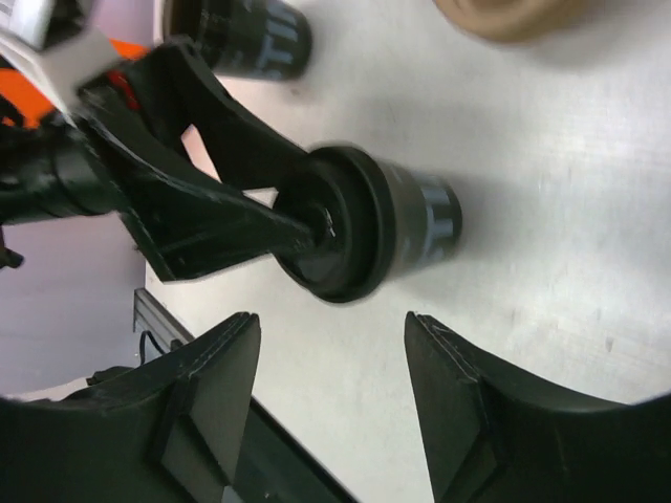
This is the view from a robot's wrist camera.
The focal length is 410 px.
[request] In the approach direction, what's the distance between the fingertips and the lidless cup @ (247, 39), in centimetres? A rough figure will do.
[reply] 25 cm in the pointing direction.
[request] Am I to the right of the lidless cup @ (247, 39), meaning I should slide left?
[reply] Yes
